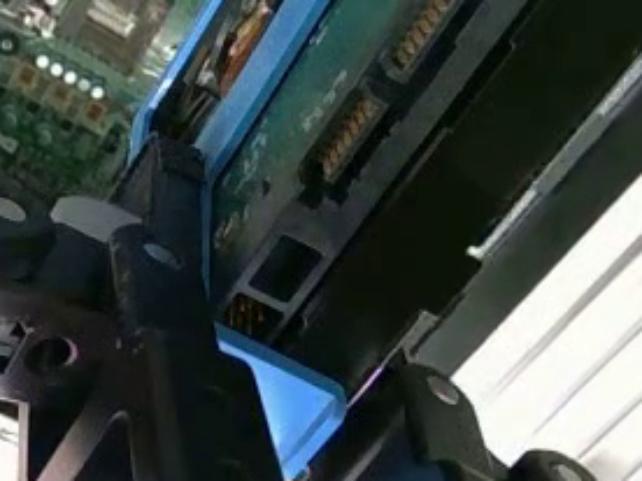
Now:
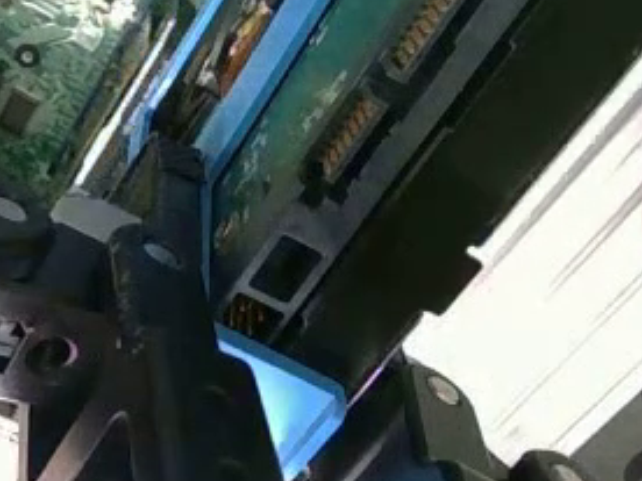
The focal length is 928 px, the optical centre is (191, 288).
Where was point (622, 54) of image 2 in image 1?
on the gripper
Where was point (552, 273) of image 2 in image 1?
[631, 320]
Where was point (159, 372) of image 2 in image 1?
on the gripper
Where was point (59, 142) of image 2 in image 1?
hidden
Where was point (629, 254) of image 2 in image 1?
out of view
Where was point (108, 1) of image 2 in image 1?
hidden
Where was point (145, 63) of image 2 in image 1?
hidden
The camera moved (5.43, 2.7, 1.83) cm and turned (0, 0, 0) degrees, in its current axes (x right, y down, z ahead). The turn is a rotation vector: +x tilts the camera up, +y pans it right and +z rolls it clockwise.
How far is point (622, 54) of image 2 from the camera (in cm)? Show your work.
Match in image 1: it moves with the camera, so can't triangulate
Depth ≈ 11.0 cm
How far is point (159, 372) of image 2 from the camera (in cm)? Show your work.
Match in image 1: it moves with the camera, so can't triangulate
Depth ≈ 8.9 cm
